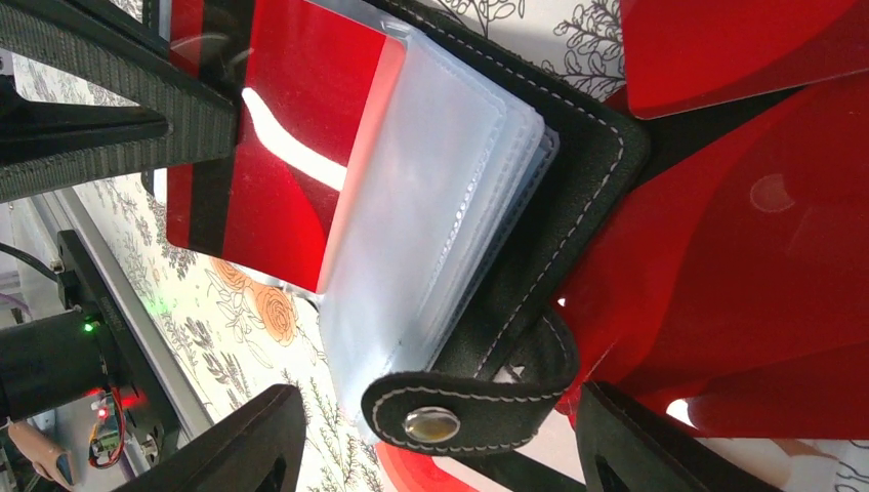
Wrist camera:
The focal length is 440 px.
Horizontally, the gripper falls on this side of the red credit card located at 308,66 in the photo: right
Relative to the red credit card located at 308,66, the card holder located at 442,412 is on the right in the image.
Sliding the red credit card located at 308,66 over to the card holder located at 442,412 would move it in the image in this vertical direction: down.
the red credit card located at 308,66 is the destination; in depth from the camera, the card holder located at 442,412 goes farther
